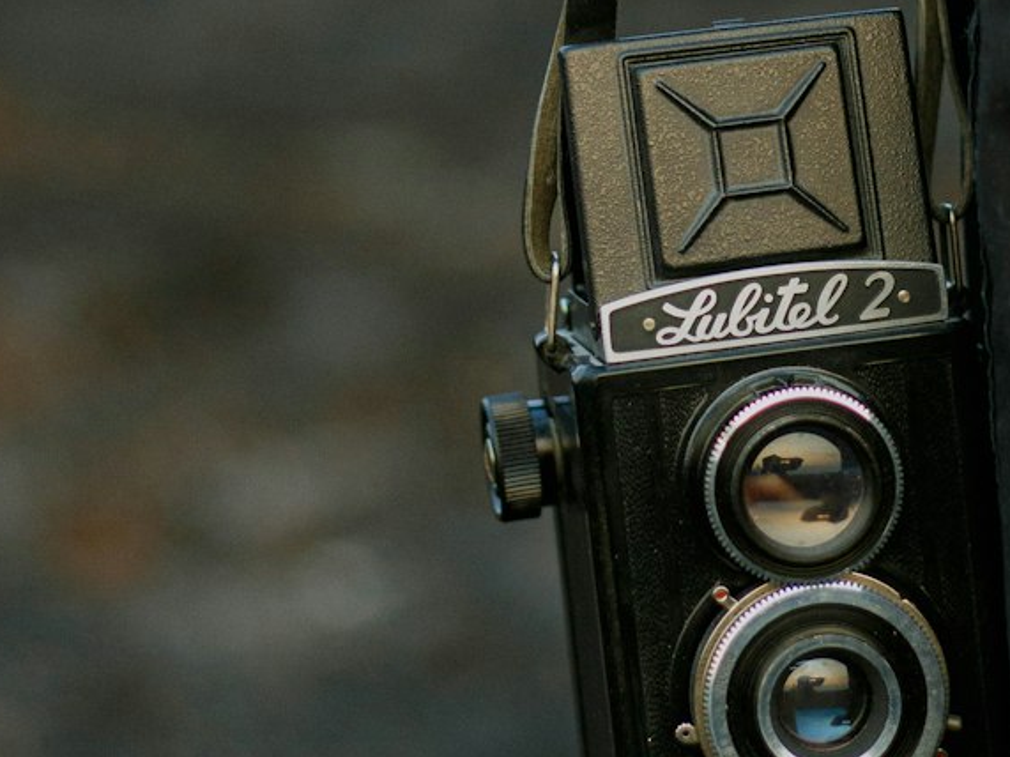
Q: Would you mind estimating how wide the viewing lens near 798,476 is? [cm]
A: 4.3 cm
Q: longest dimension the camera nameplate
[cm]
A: 6.9 cm
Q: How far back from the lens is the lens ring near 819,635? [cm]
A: 76.5 cm
